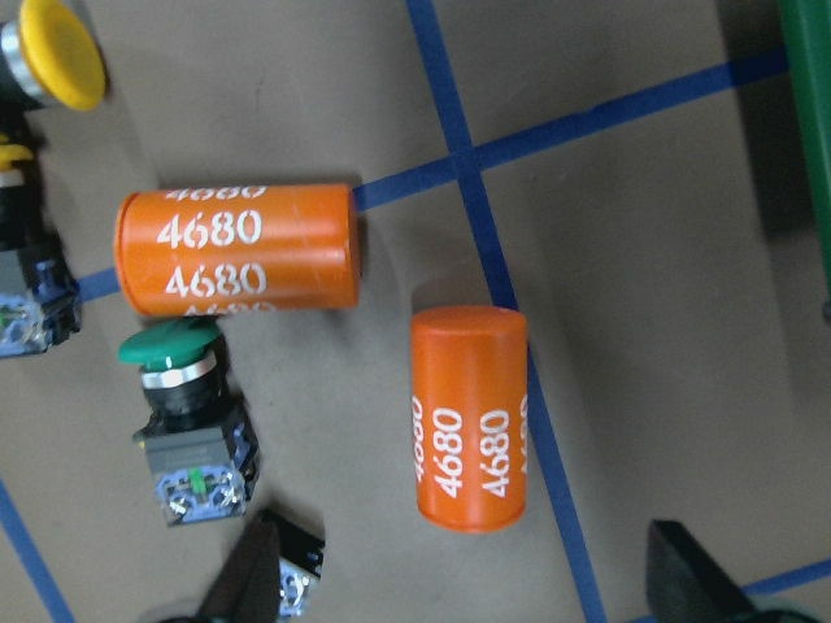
Pretend the robot grabs the yellow cap at (61, 55) and brings it to the orange cylinder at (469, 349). Does the gripper carry it left or right in the frame? Return JSON. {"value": "right"}
Someone wants to drag the orange cylinder to the green-capped button. Do they drag it right or left in the picture? Return JSON. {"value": "left"}
quick one: in the image, would the yellow cap at (61, 55) go down or up to get to the orange cylinder? Return JSON. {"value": "down"}
